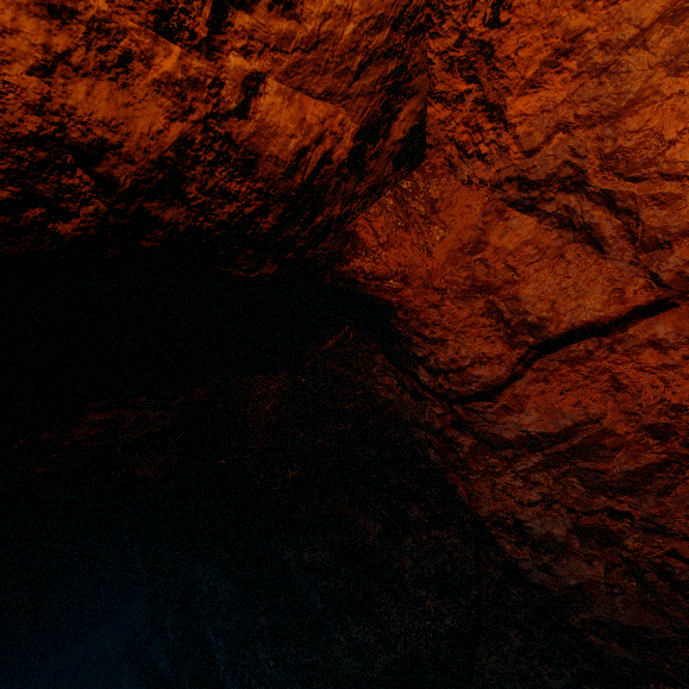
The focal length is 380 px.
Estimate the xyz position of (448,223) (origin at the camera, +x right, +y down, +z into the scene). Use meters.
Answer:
(0.53, -0.62, 1.95)

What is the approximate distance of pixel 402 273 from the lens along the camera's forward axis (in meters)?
1.94

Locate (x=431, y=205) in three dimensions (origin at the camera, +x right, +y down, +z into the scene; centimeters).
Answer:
(45, -72, 197)

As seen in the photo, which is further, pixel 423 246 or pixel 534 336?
pixel 423 246

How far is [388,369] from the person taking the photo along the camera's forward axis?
96.9 inches

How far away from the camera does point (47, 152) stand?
111 centimetres

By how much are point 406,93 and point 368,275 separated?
2.64 feet

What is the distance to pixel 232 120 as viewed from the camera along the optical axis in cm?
138

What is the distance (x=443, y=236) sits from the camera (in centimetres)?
195

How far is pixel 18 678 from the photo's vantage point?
202 inches

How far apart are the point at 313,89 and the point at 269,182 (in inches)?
14.7

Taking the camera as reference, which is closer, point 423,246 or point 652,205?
point 652,205

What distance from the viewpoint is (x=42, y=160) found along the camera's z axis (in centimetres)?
111

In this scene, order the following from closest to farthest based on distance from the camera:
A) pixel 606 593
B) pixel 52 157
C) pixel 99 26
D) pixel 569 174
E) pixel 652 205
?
1. pixel 99 26
2. pixel 52 157
3. pixel 652 205
4. pixel 569 174
5. pixel 606 593

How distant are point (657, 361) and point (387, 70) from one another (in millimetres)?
1577

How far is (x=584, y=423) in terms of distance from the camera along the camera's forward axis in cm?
167

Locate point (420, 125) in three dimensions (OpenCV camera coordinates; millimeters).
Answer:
(367, -1053, 1851)

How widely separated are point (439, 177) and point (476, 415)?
126 centimetres

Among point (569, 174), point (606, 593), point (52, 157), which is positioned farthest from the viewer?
point (606, 593)

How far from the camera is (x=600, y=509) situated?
175 centimetres

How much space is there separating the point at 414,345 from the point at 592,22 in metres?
1.48

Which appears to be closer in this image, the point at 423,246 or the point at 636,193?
the point at 636,193

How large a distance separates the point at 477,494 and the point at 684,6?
2.18 m
